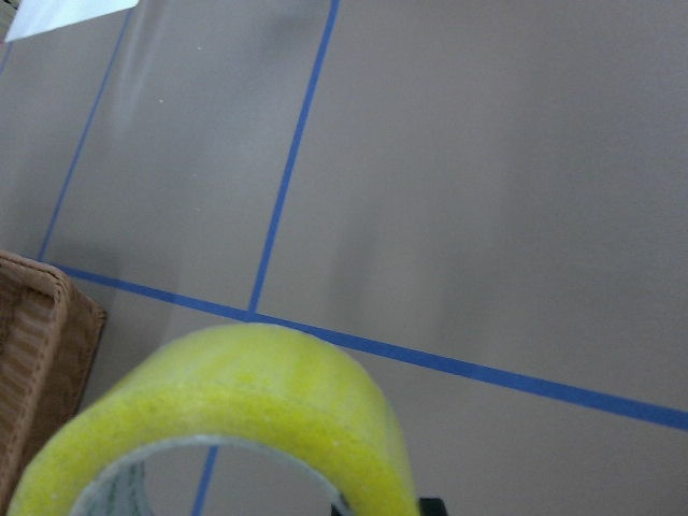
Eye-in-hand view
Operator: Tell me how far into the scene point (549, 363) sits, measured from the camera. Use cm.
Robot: Roughly 30.8 cm from the viewpoint.
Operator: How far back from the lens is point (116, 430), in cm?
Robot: Approximately 9.7 cm.
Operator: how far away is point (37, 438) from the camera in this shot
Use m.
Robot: It's 0.490 m away.
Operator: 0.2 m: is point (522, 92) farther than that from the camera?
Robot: yep
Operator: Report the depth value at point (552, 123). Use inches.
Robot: It's about 14.0 in away.
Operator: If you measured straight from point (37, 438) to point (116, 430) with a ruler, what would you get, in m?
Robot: Roughly 0.494 m in a straight line.
